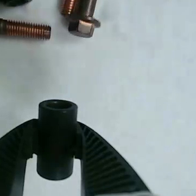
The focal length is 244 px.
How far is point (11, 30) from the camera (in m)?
0.15
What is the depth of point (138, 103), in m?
0.16
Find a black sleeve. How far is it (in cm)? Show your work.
Position in the image: (57, 140)
Opposite edges: (55, 180), (59, 100)
Span in pixels = sqrt((59 - 55)**2 + (180 - 100)**2) = 80 px
True span ~ 4.2 cm
Distance from the camera = focal length * true span / span in pixels = 244 * 4.2 / 80 = 12.8 cm
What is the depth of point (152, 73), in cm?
15.9
